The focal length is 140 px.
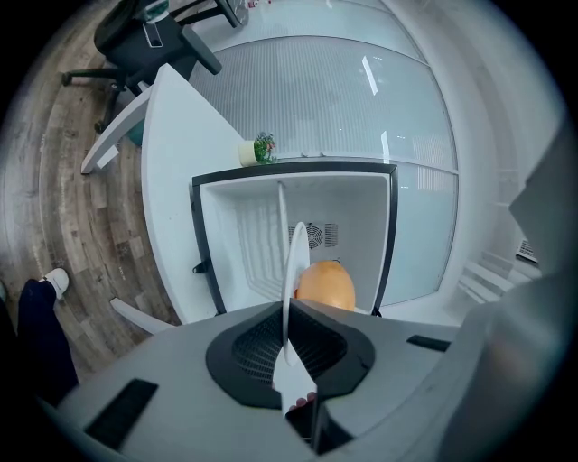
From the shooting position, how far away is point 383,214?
0.259 m

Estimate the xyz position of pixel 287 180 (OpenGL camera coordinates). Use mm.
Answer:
(-3, 107, -280)

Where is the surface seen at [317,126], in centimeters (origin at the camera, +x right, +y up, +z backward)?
(15.9, 58.3, -64.4)

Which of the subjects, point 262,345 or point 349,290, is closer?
point 262,345

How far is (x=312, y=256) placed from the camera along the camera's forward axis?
49.3cm

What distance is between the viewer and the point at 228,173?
247 millimetres

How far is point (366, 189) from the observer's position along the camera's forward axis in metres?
0.302

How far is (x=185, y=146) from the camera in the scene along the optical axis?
24.3 cm

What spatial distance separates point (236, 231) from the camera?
1.347 ft

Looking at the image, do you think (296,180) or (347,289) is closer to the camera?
(347,289)

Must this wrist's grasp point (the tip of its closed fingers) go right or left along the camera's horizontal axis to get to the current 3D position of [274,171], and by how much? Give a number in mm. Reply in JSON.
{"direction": "left", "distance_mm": 36}

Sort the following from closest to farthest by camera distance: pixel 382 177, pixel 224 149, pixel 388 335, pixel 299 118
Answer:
pixel 388 335 < pixel 382 177 < pixel 224 149 < pixel 299 118

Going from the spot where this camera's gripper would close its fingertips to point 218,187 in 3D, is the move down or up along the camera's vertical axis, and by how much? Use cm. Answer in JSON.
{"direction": "up", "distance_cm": 14.7}

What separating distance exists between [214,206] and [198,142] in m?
0.189

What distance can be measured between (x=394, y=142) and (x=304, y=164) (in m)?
0.842

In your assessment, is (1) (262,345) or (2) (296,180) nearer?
(1) (262,345)

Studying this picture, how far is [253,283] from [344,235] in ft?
1.257

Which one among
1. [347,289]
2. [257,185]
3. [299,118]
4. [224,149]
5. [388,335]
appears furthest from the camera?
[299,118]

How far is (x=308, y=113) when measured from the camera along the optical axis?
0.628 meters

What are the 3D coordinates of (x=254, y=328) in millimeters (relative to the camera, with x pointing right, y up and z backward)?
(-19, -55, -65)

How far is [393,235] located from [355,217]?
0.153 metres

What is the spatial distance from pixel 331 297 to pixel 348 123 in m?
0.904

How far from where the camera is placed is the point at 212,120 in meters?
0.328

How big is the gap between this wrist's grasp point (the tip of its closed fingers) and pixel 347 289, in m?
0.051

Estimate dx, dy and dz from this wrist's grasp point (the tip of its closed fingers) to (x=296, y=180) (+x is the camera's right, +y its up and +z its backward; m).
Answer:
(0.009, 0.163, -0.176)

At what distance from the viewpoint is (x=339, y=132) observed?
0.643 meters

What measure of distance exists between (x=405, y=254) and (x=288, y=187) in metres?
0.955
